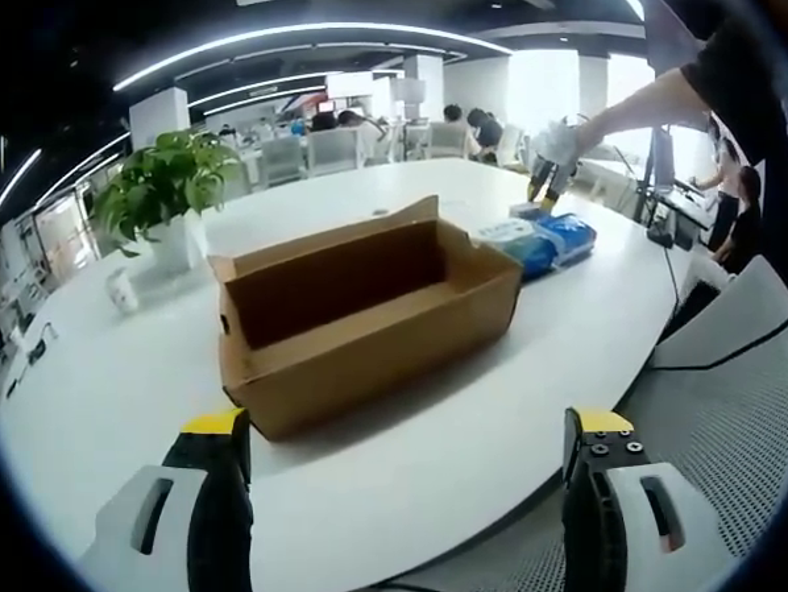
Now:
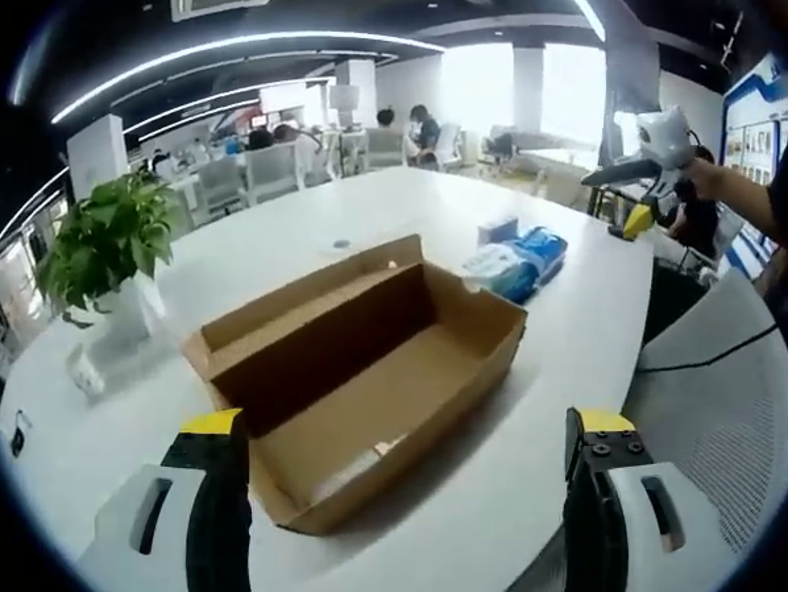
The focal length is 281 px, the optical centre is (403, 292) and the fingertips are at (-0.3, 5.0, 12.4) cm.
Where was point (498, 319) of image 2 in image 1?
[492, 270]
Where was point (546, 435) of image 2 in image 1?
[537, 391]
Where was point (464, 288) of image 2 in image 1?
[469, 243]
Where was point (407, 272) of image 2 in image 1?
[420, 225]
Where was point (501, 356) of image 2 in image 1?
[487, 300]
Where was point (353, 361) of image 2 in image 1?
[359, 298]
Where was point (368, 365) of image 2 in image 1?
[371, 306]
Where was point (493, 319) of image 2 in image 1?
[488, 271]
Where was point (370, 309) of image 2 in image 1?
[382, 253]
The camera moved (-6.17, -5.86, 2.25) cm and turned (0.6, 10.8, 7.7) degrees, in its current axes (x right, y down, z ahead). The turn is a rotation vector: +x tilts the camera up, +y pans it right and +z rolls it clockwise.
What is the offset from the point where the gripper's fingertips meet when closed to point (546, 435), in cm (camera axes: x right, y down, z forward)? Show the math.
Same point in image 1: (537, 391)
Lens distortion: too large to triangulate
Depth: about 24.0 cm
Right of the camera: about 15.1 cm
Down from the camera: about 15.1 cm
From the fingertips = (right, down, depth) - fingertips = (15.1, 15.1, 24.0) - (-0.3, 5.0, 12.4) = (15.4, 10.1, 11.6) cm
Is that point where the fingertips would close? no
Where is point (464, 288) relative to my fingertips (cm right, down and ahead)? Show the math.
Same point in image 1: (469, 243)
Lens distortion: small
Without the rotation = (469, 243) rotated by (-0.6, -10.8, -7.7) degrees = (408, 242)
Disparity in x = 408 - 464 = -56 px
Pixels from centre = 408 - 403 = 5 px
Depth = (focal length * move right - pixels from centre * move ahead) / disparity = (281 * (-6.17) - 5 * 2.25) / (-56) = (-1733.77 - 11.25) / (-56) = -1745.02 / (-56) = 31.2 cm
Right of the camera: about 6.9 cm
Down from the camera: about -0.5 cm
From the fingertips = (right, down, depth) - fingertips = (6.9, -0.5, 31.2) - (-0.3, 5.0, 12.4) = (7.2, -5.5, 18.8) cm
Is that point where the fingertips would close? no
